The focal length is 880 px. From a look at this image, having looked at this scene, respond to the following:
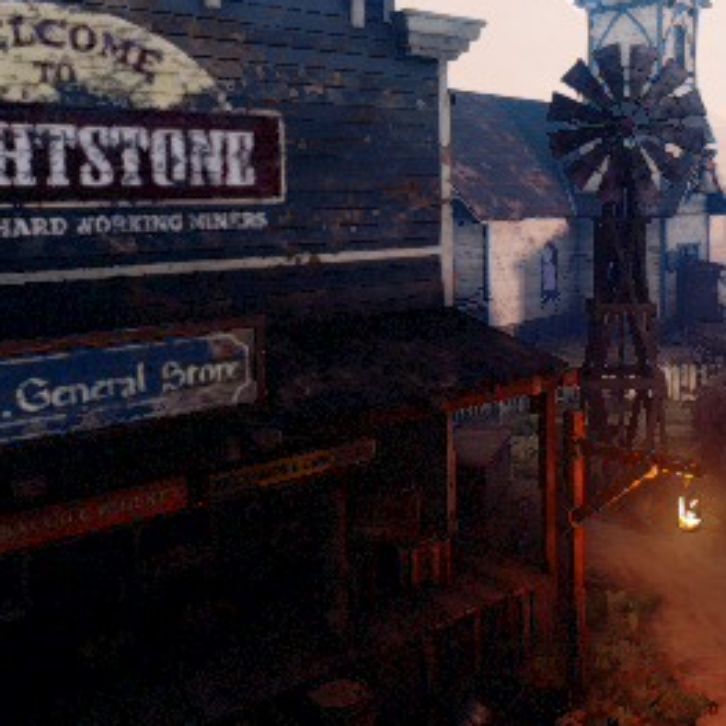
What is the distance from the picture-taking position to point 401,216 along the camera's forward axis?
11587 millimetres

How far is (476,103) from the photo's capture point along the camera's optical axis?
121 feet

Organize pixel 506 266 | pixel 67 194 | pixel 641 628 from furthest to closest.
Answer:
pixel 506 266 → pixel 641 628 → pixel 67 194

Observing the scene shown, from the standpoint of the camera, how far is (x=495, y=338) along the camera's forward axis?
437 inches

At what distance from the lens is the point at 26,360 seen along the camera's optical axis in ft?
24.2

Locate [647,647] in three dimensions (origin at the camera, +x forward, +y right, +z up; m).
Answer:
(11.33, 3.67, -3.59)

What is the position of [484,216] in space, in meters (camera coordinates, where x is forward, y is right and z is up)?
(30.47, 4.35, 5.21)

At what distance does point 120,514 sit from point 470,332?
4.95 metres

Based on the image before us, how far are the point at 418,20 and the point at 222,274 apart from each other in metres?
4.09

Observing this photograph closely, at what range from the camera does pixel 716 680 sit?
10532 mm

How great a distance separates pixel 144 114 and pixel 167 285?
1856 mm

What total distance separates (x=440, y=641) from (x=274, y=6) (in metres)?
7.59

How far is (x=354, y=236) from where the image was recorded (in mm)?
11226

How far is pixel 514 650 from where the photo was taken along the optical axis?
11076 millimetres

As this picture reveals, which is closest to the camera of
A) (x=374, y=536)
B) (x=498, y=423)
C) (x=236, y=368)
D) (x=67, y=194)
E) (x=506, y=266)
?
(x=236, y=368)

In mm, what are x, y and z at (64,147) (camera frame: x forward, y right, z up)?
(9198, -2962, 2215)

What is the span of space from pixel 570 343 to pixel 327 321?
23.8m

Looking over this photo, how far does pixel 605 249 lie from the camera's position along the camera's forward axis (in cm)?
1549

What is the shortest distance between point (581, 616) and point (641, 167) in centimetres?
828

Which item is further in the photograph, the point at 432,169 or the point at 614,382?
the point at 614,382

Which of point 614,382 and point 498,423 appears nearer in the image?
point 614,382

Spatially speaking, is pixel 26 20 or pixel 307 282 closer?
pixel 26 20

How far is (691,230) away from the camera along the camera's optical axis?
112ft
